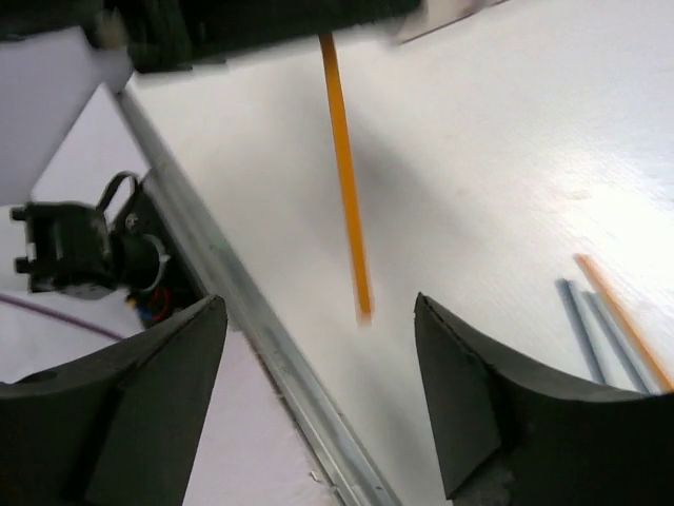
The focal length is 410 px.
<question>Tell me how far into the scene the point at (351, 98) sits, measured from the camera. Answer in meters.</question>
<answer>0.386 meters</answer>
<question>What depth does the camera see the point at (356, 81) at, in meters?</question>
<answer>0.385 meters</answer>
<question>Give me the difference in range between the point at (80, 245) and the point at (433, 318), the first being farther. Answer in meters.</question>
<answer>0.244 meters</answer>
<question>Figure out whether the point at (43, 127) or the point at (162, 60) is nearer the camera.</question>
<answer>The point at (162, 60)</answer>
<question>What's the depth to the point at (230, 134), in meters?</question>
<answer>0.460 meters</answer>
